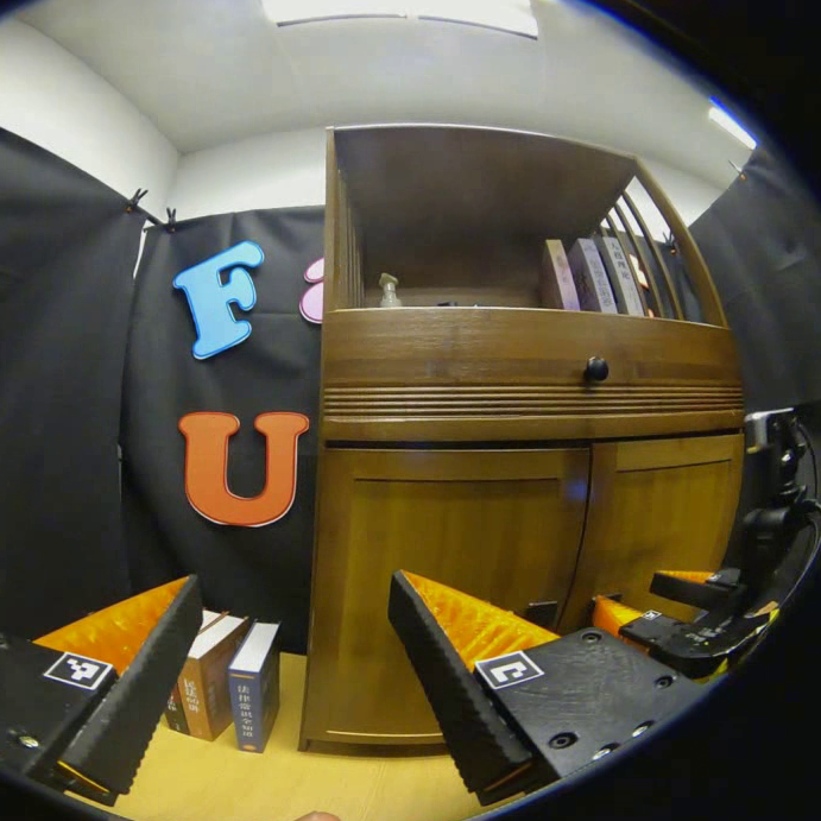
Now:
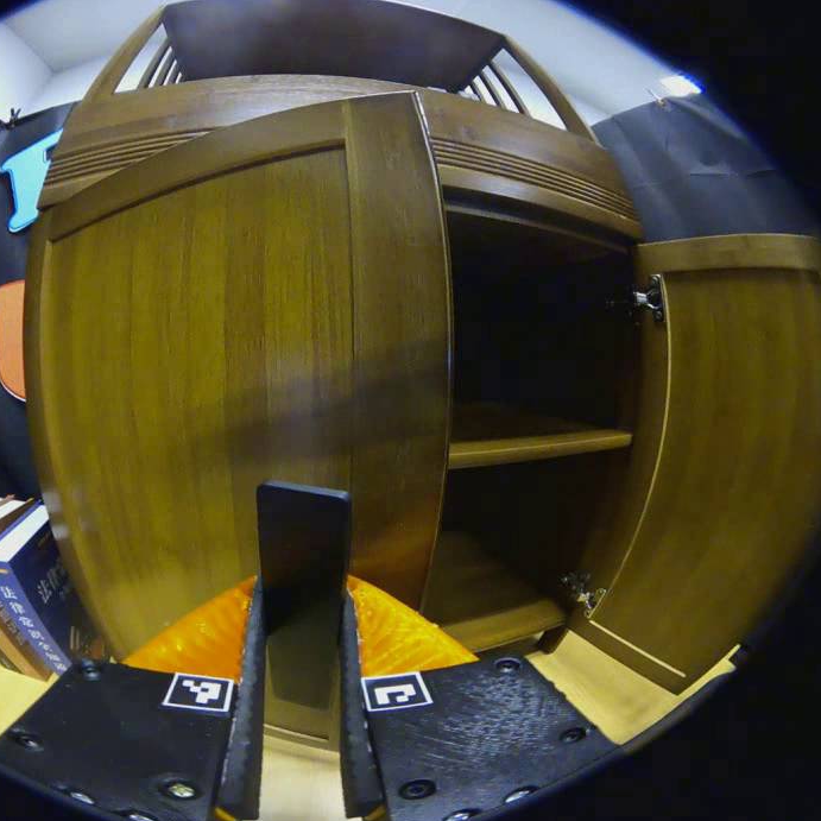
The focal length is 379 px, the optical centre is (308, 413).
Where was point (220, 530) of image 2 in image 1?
hidden
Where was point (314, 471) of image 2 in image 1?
hidden
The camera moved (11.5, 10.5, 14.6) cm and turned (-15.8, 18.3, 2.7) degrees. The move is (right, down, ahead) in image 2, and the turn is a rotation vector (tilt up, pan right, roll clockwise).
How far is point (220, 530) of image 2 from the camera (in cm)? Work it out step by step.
In image 1: hidden, so can't triangulate
Depth by eye ≈ 17.9 cm
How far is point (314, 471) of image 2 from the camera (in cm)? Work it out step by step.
In image 1: hidden, so can't triangulate
Depth by eye ≈ 16.0 cm
